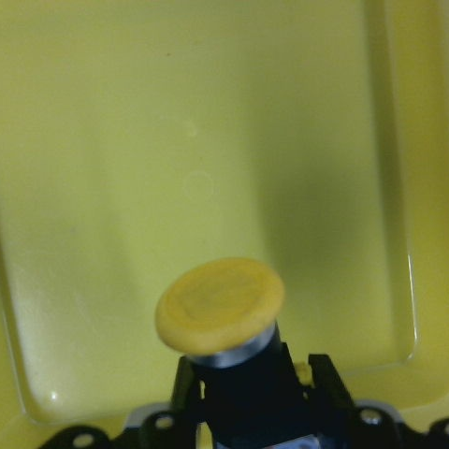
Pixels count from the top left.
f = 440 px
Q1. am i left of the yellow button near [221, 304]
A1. Nope.

